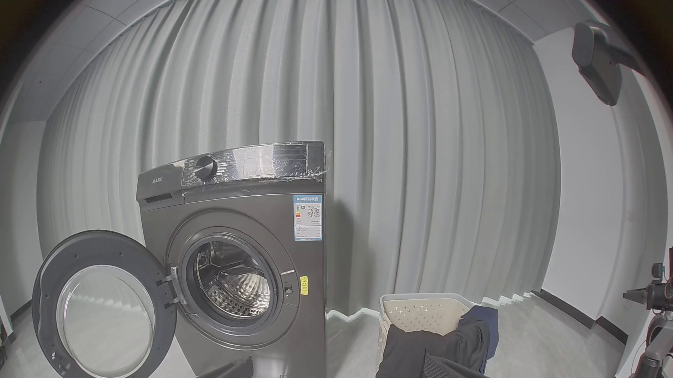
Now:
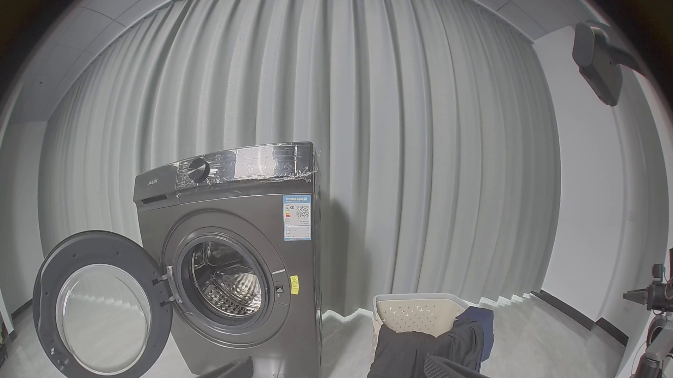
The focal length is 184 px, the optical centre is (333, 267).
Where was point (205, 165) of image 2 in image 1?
[213, 164]
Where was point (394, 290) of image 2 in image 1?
[397, 290]
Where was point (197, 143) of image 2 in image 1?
[199, 143]
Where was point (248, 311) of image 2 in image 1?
[253, 312]
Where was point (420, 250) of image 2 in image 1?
[424, 250]
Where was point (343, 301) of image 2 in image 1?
[347, 301]
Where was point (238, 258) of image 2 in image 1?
[243, 259]
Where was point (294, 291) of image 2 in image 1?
[303, 292]
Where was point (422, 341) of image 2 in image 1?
[430, 340]
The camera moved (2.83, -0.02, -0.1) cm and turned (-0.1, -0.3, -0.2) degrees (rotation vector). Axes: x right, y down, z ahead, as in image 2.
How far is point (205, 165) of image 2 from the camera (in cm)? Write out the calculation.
Match in image 1: (213, 164)
Lens distortion: too large to triangulate
Depth ≈ 36.2 cm
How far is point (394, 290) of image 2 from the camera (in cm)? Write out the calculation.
Match in image 1: (397, 290)
Lens distortion: small
Corrected for the turn = (397, 290) rotated by (0.1, 0.3, 0.2) degrees = (398, 290)
Parallax in x = 398 − 394 = 4 px, too small to triangulate
Depth ≈ 117.2 cm
